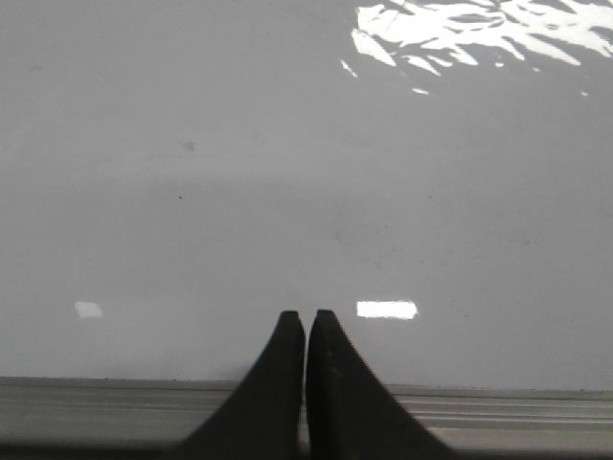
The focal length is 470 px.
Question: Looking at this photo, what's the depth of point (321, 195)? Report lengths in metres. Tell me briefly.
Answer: Close to 0.162 m.

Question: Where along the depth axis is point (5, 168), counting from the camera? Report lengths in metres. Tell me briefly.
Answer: Somewhere near 0.164 m.

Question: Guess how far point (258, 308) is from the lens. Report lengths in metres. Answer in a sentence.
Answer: Point (258, 308) sits about 0.155 m away.

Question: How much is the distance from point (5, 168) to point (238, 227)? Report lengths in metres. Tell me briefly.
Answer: Best guess: 0.083 m.

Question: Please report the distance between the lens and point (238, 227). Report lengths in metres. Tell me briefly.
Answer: Estimated at 0.161 m.

